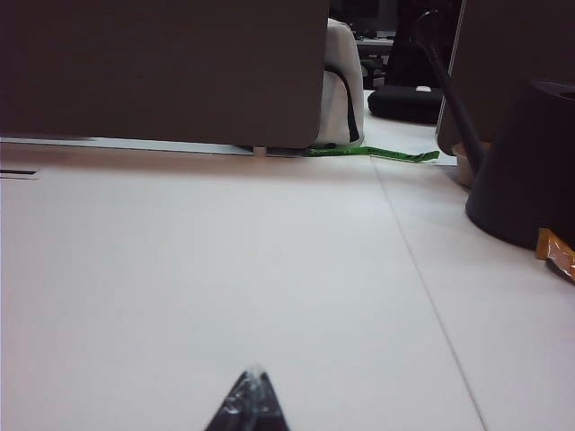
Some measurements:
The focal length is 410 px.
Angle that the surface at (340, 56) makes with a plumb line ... 3°
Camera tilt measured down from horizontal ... 27°
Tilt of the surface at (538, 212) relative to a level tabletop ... 82°
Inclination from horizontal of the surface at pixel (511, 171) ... 83°
